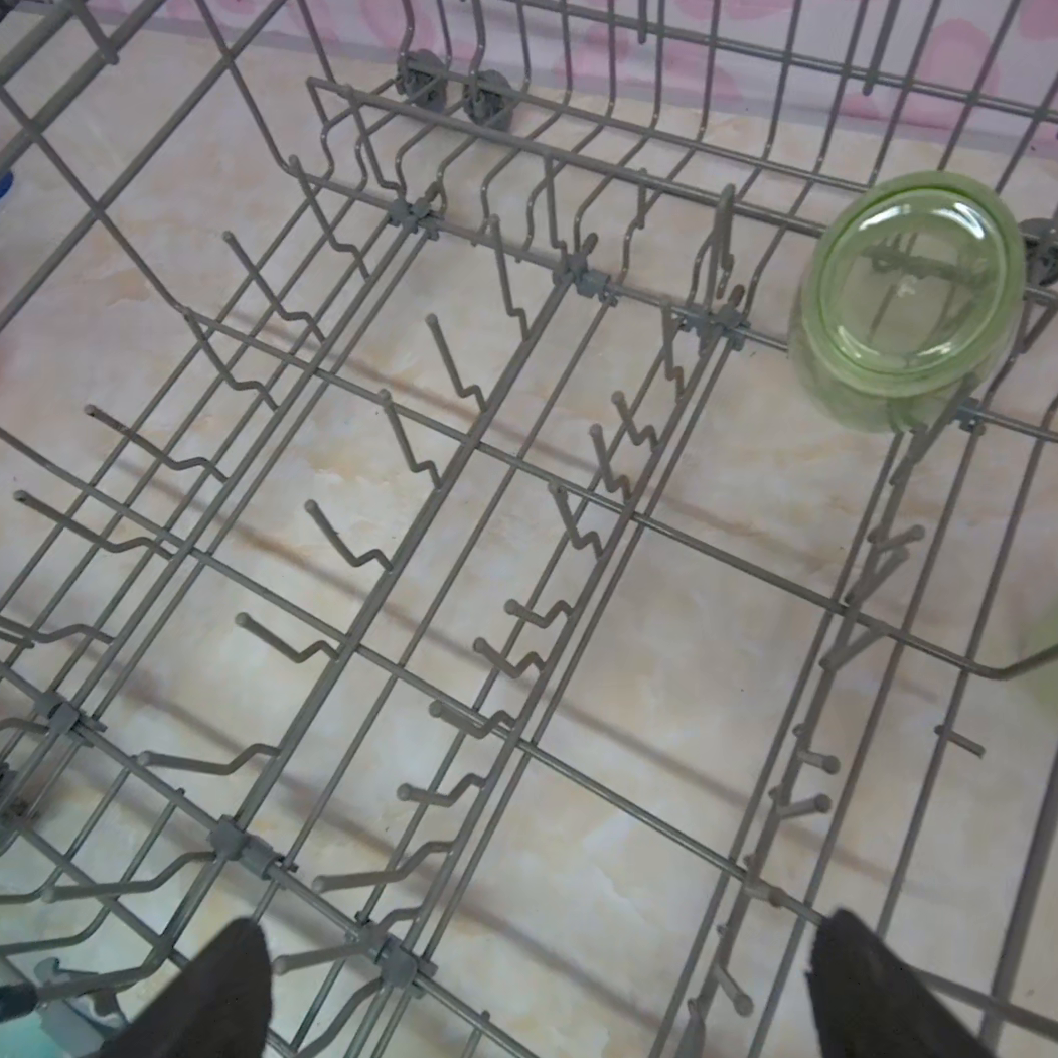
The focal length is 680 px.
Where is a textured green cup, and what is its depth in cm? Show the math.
Location: (911, 288)
Edges: (834, 220), (978, 377)
Size in pixels = √((978 - 834)² + (377 - 220)²) = 213 px
Actual size ≈ 6.7 cm
Distance from the camera = focal length · actual size / size in pixels = 680 · 6.7 / 213 = 21.4 cm
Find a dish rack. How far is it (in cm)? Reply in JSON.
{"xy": [488, 92], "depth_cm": 42.3}
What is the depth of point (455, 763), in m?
0.312
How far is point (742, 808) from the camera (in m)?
0.295
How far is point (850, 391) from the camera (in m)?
0.236
